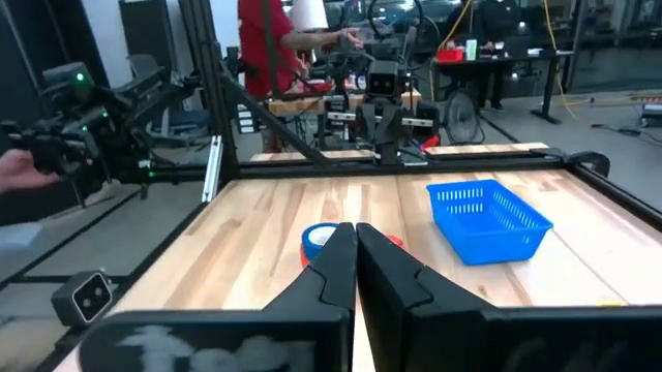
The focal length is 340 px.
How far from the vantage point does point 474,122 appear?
3.397 m

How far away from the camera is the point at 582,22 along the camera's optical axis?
376.4 cm

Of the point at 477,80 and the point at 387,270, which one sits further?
the point at 477,80

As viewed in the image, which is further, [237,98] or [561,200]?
[237,98]

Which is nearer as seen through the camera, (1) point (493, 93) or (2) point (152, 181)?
(2) point (152, 181)

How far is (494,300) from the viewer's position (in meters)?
0.378

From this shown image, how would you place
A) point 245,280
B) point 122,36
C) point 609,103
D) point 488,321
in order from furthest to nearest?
point 609,103 > point 122,36 > point 245,280 > point 488,321

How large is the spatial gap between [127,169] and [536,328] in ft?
3.104

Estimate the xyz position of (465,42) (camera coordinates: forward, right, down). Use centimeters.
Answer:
(325.8, 132.4, -138.6)

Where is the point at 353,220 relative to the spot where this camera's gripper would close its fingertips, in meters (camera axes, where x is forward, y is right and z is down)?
(0.458, 0.029, 0.040)

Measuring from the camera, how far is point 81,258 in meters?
2.095

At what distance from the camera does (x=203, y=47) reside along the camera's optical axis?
2.234ft

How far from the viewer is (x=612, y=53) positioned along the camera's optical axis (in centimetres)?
385.8

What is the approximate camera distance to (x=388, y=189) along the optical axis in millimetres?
669

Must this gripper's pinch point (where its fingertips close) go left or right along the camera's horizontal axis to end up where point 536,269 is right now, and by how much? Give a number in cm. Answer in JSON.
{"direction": "right", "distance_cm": 24.8}

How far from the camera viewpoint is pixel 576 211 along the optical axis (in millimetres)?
537

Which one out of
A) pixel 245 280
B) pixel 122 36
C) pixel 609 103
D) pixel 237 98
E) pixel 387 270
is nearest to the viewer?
pixel 387 270

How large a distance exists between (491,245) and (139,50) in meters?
3.845

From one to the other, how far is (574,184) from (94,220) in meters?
2.985

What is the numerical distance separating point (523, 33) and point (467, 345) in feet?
14.607

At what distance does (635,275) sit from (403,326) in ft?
1.599

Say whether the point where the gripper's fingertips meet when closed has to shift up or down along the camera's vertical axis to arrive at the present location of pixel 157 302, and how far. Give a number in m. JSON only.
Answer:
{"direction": "down", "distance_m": 0.126}

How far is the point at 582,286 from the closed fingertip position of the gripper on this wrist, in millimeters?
406

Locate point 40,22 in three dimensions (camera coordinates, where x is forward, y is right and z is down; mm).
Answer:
(2412, -2083, -1178)

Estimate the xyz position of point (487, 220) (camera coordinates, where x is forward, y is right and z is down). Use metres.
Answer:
(0.529, 0.249, 0.055)

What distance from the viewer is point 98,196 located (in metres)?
3.009

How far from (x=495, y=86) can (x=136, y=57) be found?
367.3 cm
